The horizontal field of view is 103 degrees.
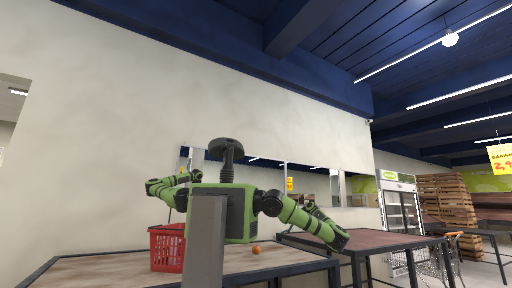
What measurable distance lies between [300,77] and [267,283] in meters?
2.614

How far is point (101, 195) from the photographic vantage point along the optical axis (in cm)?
161.4

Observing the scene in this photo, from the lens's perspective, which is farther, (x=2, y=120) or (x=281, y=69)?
(x=2, y=120)

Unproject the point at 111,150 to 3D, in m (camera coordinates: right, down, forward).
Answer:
(-1.202, 0.054, 1.712)

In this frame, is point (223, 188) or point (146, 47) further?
point (146, 47)

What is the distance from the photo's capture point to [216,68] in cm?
241.6

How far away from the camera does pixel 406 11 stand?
2.496 m

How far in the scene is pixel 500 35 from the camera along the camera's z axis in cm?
279.8

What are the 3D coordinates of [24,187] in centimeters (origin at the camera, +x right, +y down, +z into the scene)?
(-158.5, 29.8, 141.0)

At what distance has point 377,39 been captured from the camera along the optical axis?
115.35 inches

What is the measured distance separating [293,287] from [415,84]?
4.184 metres

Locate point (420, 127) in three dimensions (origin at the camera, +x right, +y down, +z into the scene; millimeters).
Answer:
(4467, -448, 5590)

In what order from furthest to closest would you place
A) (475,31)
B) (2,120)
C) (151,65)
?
(2,120) > (475,31) > (151,65)

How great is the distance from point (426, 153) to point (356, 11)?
8198 millimetres

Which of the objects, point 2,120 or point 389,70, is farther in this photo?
point 2,120

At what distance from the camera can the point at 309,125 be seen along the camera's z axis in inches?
119.37

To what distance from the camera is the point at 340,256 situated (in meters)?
2.781

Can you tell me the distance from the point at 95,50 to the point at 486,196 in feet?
43.602

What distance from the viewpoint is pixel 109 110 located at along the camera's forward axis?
5.797 feet

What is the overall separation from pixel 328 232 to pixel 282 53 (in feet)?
7.959

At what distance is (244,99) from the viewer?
8.292ft

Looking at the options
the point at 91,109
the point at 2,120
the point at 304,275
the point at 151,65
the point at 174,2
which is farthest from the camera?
the point at 2,120

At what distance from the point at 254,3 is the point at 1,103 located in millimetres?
4878
